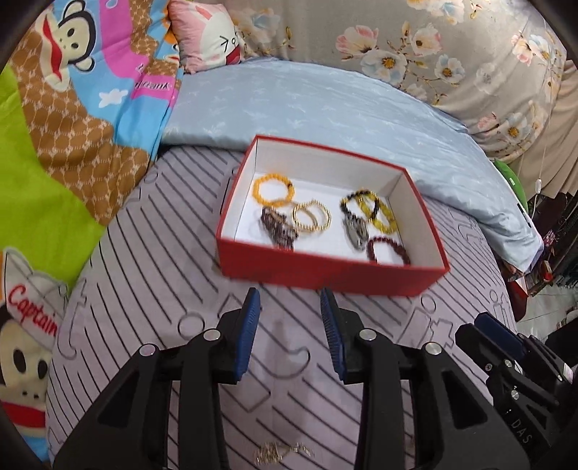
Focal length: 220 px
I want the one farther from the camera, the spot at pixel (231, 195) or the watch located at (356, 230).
The watch located at (356, 230).
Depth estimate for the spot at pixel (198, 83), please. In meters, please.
0.49 meters.
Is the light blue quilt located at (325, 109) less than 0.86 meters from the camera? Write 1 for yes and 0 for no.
1
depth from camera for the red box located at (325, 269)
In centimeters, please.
19 centimeters.
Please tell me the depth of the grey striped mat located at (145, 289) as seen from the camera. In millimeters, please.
185 millimeters.
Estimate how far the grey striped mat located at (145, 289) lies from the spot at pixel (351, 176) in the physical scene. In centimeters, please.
31 centimeters.
